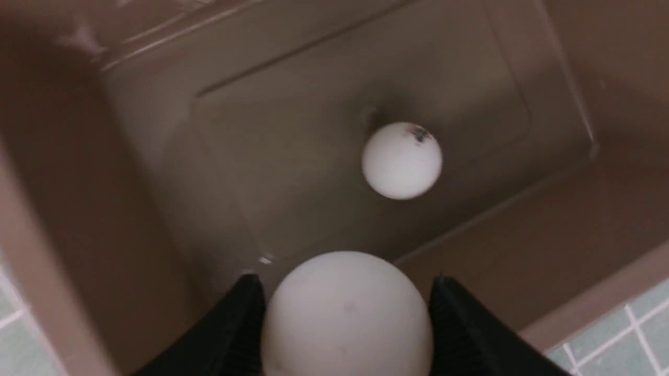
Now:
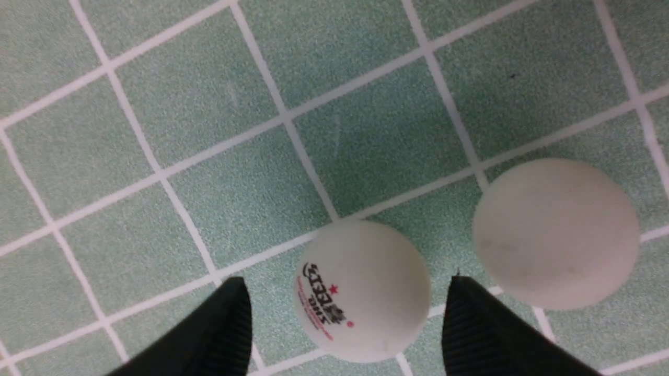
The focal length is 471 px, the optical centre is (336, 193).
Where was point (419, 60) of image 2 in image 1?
out of view
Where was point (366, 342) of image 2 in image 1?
out of view
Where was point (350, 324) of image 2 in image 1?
out of view
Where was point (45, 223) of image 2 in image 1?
out of view
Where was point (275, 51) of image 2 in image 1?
out of view
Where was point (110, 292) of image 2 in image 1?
out of view
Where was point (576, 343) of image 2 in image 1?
out of view
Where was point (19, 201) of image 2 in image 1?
out of view
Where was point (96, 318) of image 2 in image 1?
out of view
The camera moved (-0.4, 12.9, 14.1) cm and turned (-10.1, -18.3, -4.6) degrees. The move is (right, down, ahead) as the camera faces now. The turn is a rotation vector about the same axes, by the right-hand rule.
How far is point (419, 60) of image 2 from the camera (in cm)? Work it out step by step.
Match in image 1: out of view, so can't triangulate
Depth ~ 14.2 cm
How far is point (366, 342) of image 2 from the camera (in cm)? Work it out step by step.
Match in image 1: out of view, so can't triangulate
Depth ~ 12.0 cm
